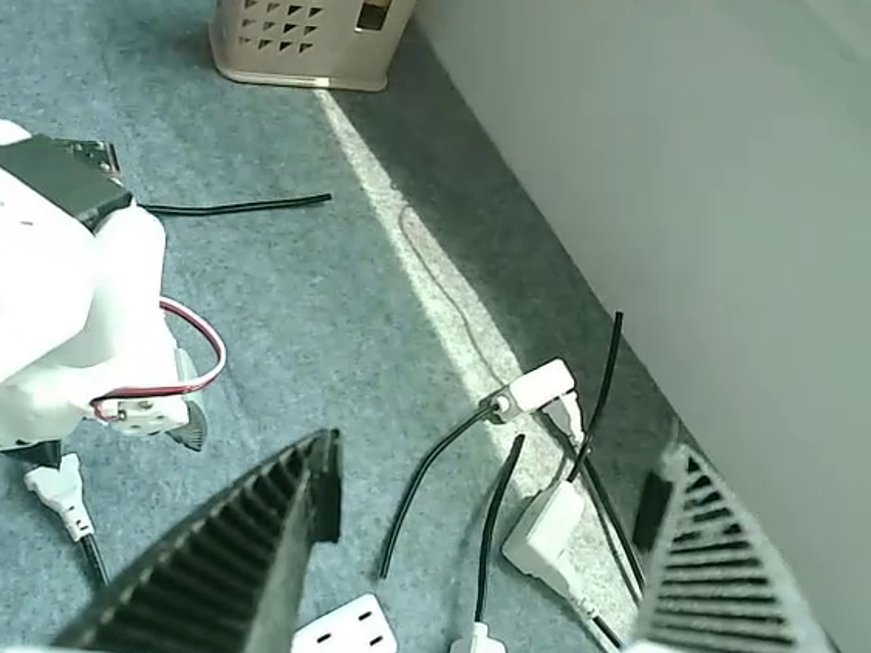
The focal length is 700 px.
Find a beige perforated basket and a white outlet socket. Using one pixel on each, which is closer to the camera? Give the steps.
Beige perforated basket: at (316, 13), depth ≈ 49.9 cm
White outlet socket: at (347, 641), depth ≈ 32.1 cm
Comparison: 32.1 < 49.9
Answer: white outlet socket
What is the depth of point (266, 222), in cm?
46.6
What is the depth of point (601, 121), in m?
0.499
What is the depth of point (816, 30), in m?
0.368
